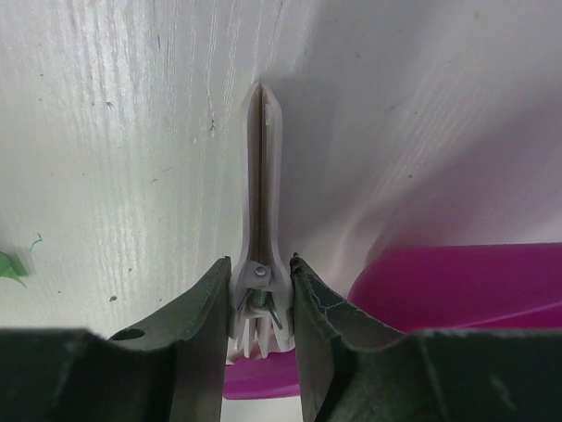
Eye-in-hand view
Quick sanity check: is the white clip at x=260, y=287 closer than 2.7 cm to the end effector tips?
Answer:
yes
